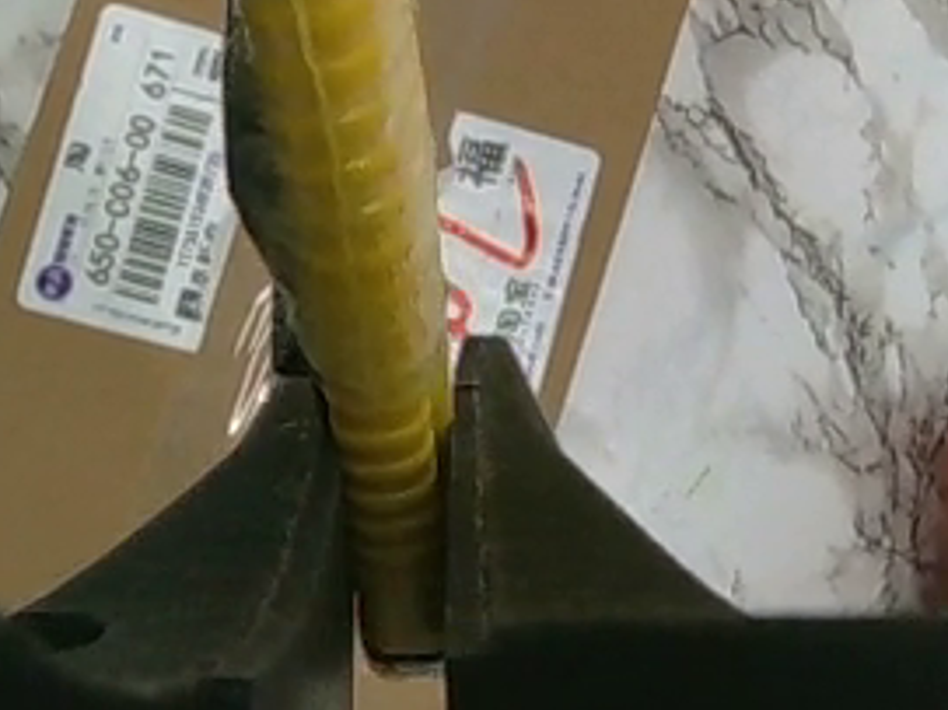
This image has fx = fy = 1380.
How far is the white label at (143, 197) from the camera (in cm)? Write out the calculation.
True size: about 7.6 cm
Opposite edges: (106, 331), (191, 24)
Apparent size = sqrt((191 - 106)^2 + (331 - 24)^2) = 319 px
Distance = focal length * true size / apparent size = 1380 * 7.6 / 319 = 32.9 cm
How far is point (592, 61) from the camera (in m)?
0.353
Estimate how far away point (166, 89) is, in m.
0.331
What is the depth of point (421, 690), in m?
0.343
